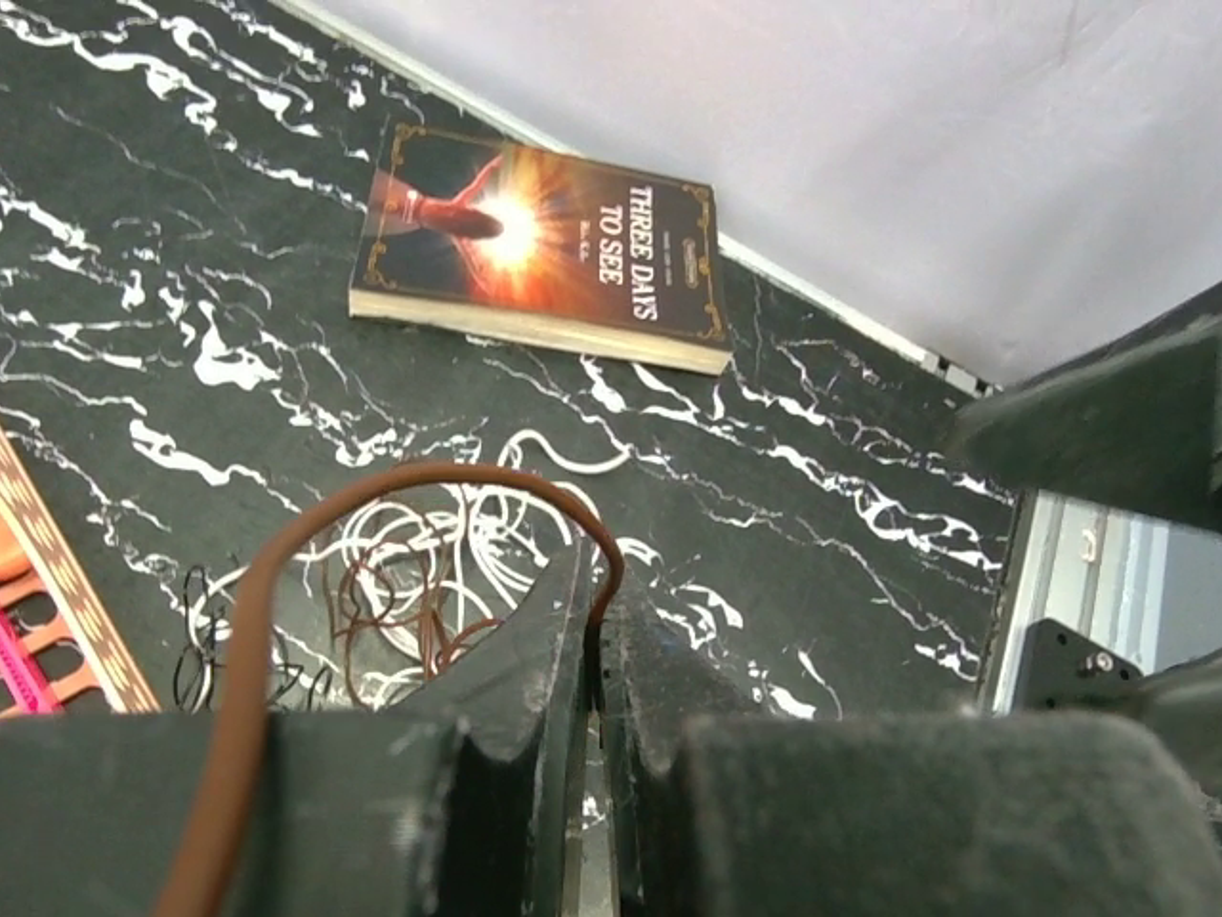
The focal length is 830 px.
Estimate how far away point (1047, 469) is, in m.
0.18
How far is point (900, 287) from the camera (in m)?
0.55
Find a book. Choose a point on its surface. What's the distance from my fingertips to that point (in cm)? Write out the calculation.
Where the fingertips would meet: pixel (590, 565), depth ≈ 14.9 cm
Book: pixel (537, 247), depth ≈ 47.3 cm
Ahead = object depth − fingertip depth = 47.3 − 14.9 = 32.4 cm
Right of the fingertips ≈ -3.5 cm
Down from the fingertips ≈ -14.3 cm
Total distance = √(ahead² + right² + down²) = √(32.4² + (-3.5)² + (-14.3)²) = 35.6 cm
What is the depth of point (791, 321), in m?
0.52
